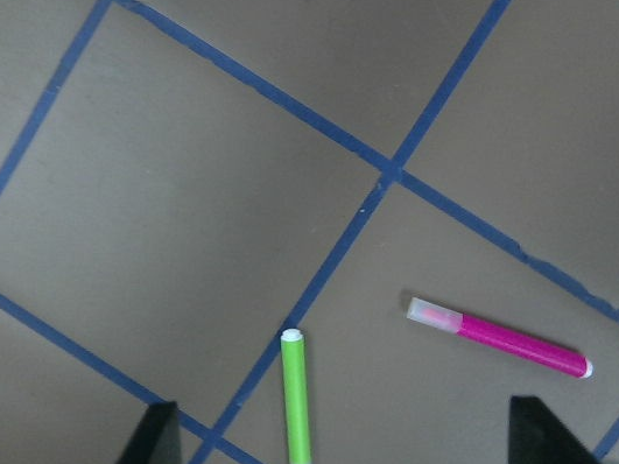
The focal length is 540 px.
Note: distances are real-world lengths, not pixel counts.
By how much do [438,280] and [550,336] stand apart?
89mm

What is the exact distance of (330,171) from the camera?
38.6 cm

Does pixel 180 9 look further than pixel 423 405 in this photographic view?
No

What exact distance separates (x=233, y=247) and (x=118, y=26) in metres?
0.179

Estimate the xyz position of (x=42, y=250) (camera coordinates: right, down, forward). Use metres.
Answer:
(-0.200, 0.013, 0.403)

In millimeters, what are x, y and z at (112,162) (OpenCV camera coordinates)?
(-144, -51, 392)

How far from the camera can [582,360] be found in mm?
387

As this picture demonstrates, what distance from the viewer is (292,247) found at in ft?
1.292

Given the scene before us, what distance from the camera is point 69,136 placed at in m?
0.392

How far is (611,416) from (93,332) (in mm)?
385

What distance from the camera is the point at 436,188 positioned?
1.259 feet

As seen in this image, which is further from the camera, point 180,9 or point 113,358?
point 113,358

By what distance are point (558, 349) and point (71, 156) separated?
37.6cm

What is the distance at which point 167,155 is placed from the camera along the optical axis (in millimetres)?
390

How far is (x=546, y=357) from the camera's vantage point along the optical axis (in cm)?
38.4

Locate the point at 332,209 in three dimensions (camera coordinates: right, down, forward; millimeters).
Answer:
(17, -16, 389)

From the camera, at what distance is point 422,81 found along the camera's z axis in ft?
1.231

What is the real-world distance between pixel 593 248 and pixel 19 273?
419 mm

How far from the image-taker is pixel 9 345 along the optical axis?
412 millimetres

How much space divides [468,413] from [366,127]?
0.221 m
